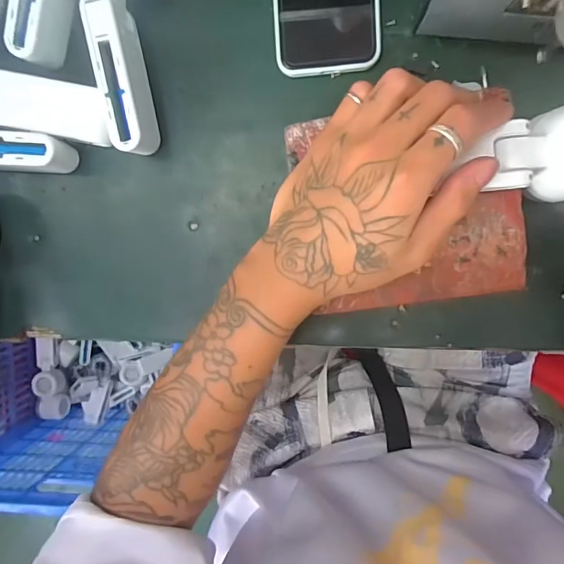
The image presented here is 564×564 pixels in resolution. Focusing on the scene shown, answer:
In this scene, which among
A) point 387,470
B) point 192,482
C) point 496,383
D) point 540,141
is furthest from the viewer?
point 496,383

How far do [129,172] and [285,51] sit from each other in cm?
14.7

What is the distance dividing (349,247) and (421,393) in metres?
0.29

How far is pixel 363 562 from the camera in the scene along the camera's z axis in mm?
303

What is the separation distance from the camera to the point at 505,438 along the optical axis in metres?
0.45

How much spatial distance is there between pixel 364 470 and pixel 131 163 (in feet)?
1.08

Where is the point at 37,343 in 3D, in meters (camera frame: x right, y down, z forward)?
(-0.552, 0.137, 1.020)

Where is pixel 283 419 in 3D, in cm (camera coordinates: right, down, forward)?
(0.2, 15.1, 49.5)

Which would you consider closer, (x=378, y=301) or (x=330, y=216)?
(x=330, y=216)

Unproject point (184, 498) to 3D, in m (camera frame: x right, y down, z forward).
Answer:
(-0.067, 0.148, 0.311)

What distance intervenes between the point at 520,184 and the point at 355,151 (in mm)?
104

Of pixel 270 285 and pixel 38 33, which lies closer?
pixel 270 285

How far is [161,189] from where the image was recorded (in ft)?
1.14

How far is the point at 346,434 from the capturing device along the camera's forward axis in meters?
0.46

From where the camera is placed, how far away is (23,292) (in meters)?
0.37

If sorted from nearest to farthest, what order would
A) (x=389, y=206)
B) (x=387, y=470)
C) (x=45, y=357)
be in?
(x=389, y=206)
(x=387, y=470)
(x=45, y=357)

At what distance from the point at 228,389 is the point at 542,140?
247 mm

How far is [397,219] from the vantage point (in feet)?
0.77

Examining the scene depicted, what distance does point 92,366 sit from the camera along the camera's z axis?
1.08 meters

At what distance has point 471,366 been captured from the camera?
0.47 metres

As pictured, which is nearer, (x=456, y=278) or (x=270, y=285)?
(x=270, y=285)

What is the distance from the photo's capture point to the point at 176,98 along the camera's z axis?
34.1 centimetres

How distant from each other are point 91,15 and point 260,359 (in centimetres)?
25.1
